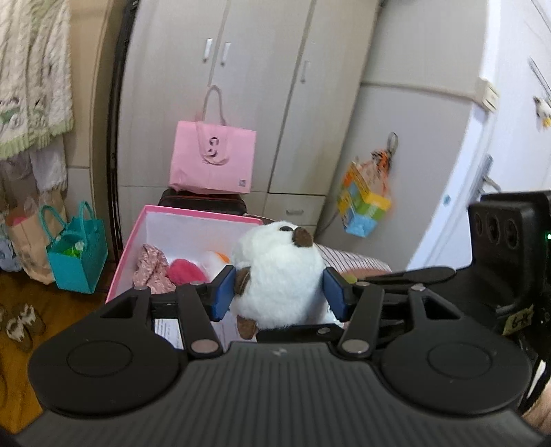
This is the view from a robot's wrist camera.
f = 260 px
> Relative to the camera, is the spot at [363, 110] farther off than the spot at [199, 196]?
yes
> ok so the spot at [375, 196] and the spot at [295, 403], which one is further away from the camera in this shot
the spot at [375, 196]
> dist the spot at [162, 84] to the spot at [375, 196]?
35.2 inches
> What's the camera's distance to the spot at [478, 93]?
21.1 inches
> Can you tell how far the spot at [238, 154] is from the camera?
37.6 inches
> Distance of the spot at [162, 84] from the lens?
32.0 inches
